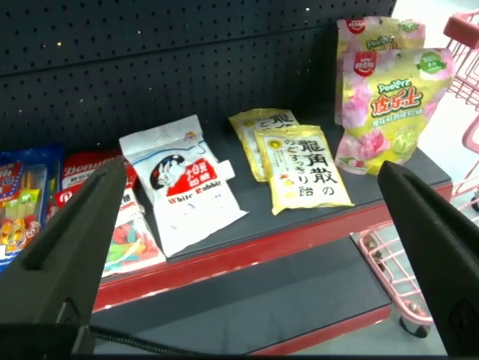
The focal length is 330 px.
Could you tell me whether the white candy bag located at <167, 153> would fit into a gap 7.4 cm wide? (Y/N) N
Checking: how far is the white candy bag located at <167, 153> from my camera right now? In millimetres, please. 542 mm
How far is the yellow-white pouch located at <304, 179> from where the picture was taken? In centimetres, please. 53.7 cm
